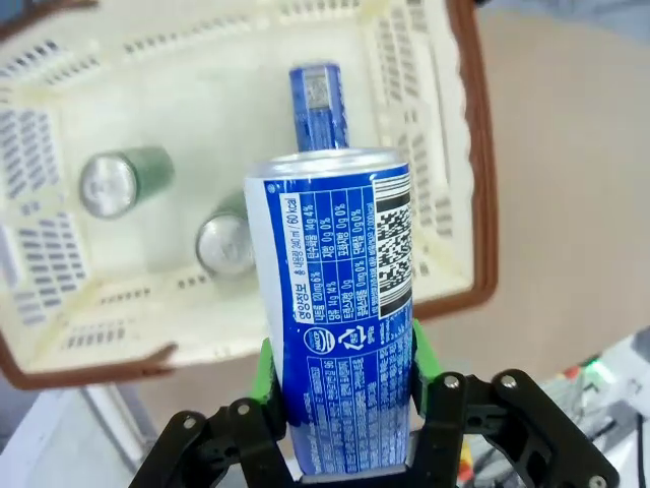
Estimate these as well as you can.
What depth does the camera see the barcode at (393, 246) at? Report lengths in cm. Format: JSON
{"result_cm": 10.5}
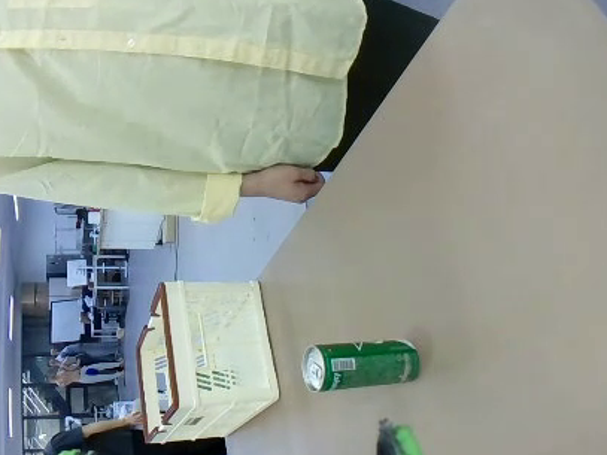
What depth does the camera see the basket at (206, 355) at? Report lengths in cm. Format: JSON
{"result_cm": 98.5}
